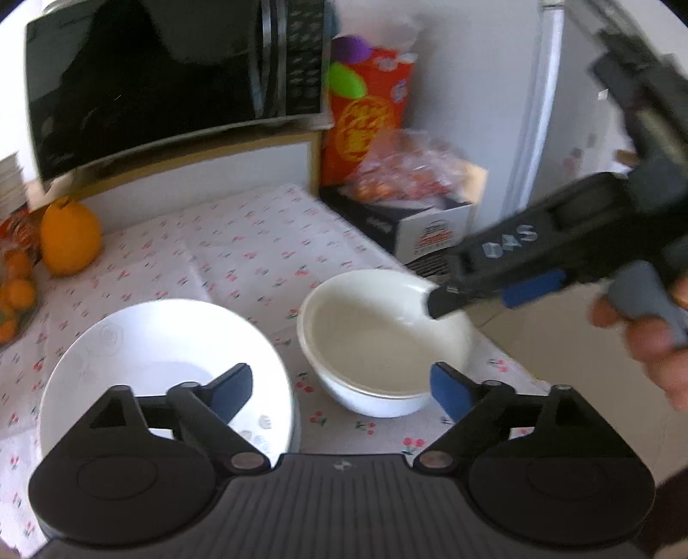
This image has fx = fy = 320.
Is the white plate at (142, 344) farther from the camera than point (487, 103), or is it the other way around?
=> point (487, 103)
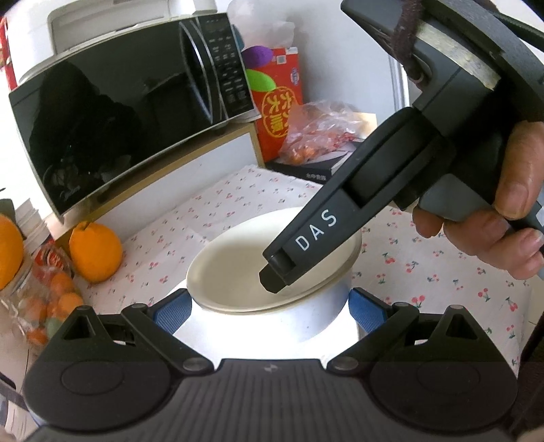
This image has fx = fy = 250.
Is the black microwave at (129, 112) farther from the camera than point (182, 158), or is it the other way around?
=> point (182, 158)
